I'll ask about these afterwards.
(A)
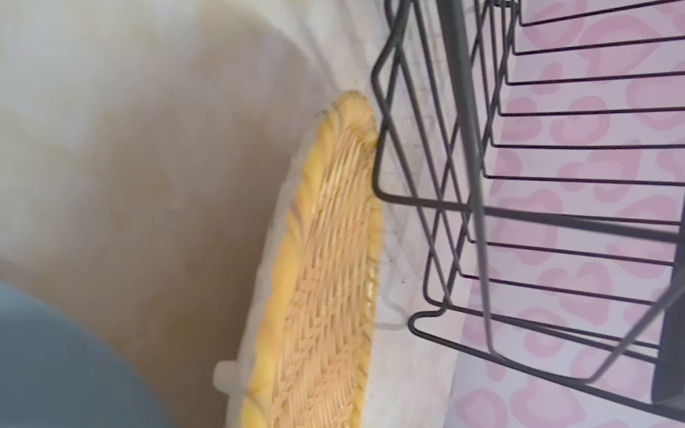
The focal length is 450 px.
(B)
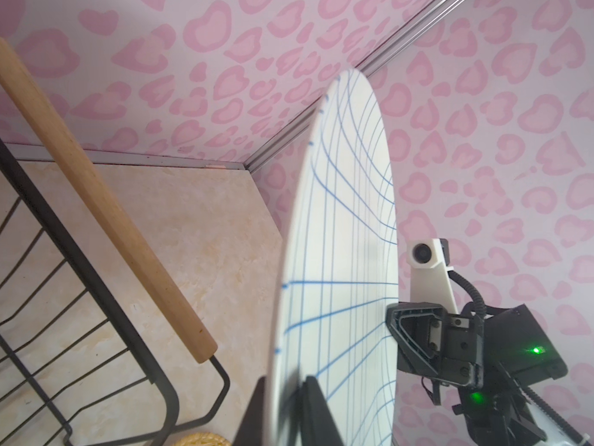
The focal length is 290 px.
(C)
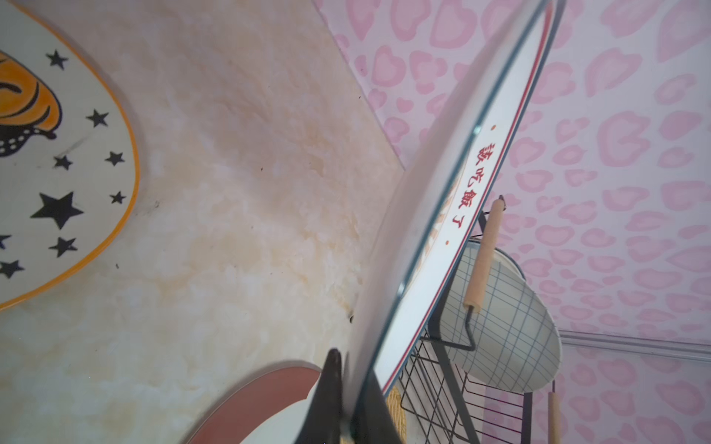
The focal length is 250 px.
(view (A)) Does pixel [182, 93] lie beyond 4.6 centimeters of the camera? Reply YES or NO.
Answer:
YES
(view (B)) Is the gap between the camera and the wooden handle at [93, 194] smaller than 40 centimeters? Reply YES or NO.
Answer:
YES
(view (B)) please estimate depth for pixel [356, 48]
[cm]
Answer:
63.5 centimeters
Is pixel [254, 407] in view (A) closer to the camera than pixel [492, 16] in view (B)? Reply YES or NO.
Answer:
YES
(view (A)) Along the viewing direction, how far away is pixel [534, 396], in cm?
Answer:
64.0 centimeters
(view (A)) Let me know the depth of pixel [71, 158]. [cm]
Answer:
8.2 centimeters
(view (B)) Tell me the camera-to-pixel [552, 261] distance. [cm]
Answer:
63.5 centimeters
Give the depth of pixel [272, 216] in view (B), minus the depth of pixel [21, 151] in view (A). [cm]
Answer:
80.2 centimeters
